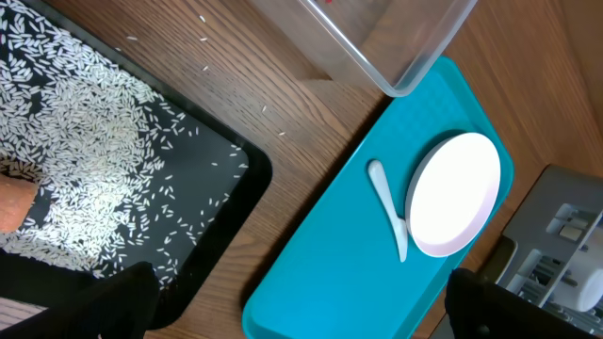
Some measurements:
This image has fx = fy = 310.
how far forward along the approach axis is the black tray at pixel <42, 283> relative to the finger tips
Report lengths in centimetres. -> 10.2
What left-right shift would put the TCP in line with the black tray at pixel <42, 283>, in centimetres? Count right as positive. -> -20.2
